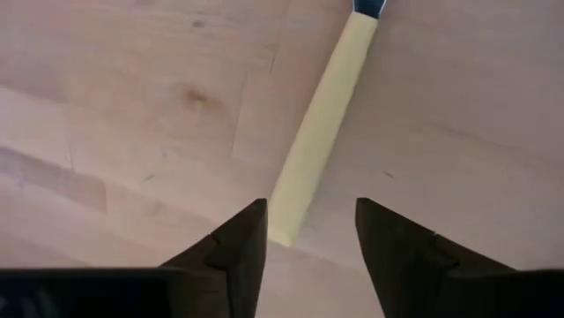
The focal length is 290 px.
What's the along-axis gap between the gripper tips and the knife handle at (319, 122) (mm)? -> 30mm
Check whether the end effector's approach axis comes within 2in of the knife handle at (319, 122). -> Yes
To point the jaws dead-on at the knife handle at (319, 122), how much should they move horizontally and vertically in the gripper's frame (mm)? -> Right: 5mm; up: 27mm
